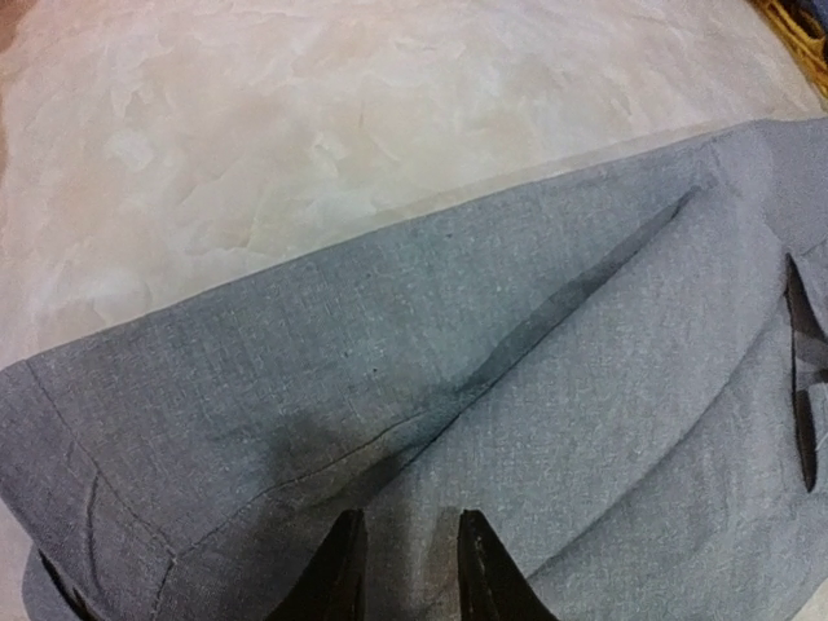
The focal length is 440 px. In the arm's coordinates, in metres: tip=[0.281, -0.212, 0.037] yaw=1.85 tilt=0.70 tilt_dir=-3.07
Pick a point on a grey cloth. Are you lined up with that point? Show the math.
Grey cloth: pixel (556, 356)
Going straight down, the gripper lands at: (404, 520)
Offset right in the picture ≈ 0.042 m
Offset up in the picture ≈ 0.043 m
Picture right, in the arm's axes = (cos(yaw), sin(yaw)) = (cos(1.85), sin(1.85)) = (-0.276, 0.961)
Picture up, in the arm's axes = (-sin(yaw), cos(yaw)) = (-0.961, -0.276)
Move = offset right × picture right + offset up × picture up = 0.042 × (-0.276, 0.961) + 0.043 × (-0.961, -0.276) = (-0.053, 0.028) m
Goal = tip + move = (0.281, -0.212) + (-0.053, 0.028) = (0.228, -0.184) m
Distance to move = √((-0.053)² + 0.028²) = 0.060 m
Lined up (within 0.02 m)? 0.060 ≥ 0.02, so no
